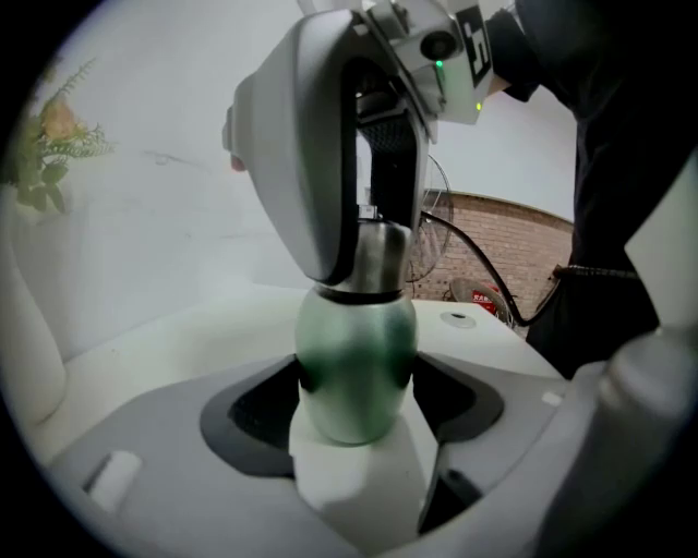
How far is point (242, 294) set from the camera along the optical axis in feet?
1.14

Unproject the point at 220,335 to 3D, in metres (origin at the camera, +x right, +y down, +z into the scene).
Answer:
(-0.181, 0.080, 0.190)

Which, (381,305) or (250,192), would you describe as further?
(250,192)

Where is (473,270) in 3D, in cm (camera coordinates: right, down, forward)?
(98.5, -5.9, 112.6)

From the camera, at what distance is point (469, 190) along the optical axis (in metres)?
1.01

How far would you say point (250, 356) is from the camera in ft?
0.53

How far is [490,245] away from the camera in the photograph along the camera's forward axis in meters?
1.03

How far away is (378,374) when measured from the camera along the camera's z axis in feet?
0.26

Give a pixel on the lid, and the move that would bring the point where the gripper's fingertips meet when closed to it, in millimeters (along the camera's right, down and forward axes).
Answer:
(382, 256), offset (7, -63, -36)

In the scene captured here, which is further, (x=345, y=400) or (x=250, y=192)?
(x=250, y=192)

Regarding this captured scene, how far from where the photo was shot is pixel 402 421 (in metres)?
0.09

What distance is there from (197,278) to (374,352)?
38.8 centimetres

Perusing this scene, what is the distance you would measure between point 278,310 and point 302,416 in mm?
215

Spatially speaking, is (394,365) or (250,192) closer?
(394,365)

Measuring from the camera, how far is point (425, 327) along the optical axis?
0.23m

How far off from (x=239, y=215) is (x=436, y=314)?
0.51m

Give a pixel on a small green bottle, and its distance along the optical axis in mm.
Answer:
(354, 354), 77 mm

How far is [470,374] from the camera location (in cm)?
6.7

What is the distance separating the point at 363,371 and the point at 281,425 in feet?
0.21
